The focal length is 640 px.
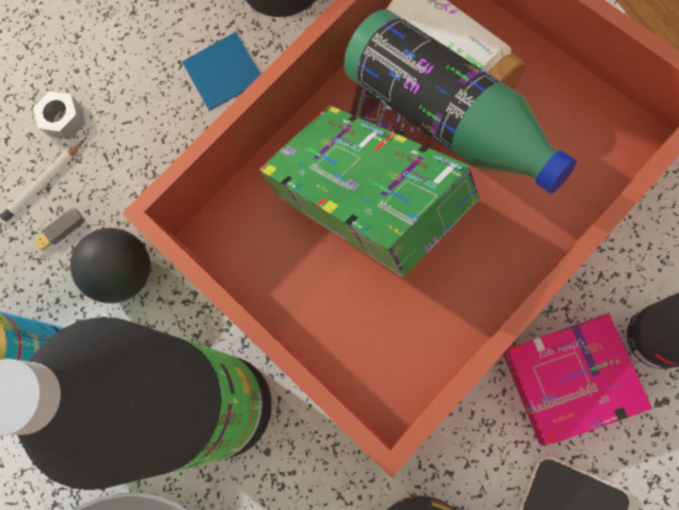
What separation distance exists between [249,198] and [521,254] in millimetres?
252

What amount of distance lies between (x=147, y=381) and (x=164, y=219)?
0.27 metres

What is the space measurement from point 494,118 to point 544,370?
0.20 metres

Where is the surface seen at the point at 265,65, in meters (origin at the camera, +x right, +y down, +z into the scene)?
(-0.073, -0.186, 0.631)

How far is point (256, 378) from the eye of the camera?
1.708ft

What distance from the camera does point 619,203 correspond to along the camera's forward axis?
1.593 ft

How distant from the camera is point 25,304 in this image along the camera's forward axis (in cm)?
59.6

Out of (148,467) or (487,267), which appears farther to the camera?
(487,267)

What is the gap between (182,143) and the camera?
619mm

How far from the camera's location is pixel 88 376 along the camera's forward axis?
28.7 centimetres

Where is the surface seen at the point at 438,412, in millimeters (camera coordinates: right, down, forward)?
(72, 115, 462)

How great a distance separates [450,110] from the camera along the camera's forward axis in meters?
0.47

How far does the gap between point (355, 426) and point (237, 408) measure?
89mm

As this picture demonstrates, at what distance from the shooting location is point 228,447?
456 mm

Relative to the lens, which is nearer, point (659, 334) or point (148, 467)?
point (148, 467)

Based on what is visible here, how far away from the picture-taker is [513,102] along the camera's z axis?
1.521ft

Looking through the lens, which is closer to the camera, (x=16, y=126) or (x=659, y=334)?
(x=659, y=334)
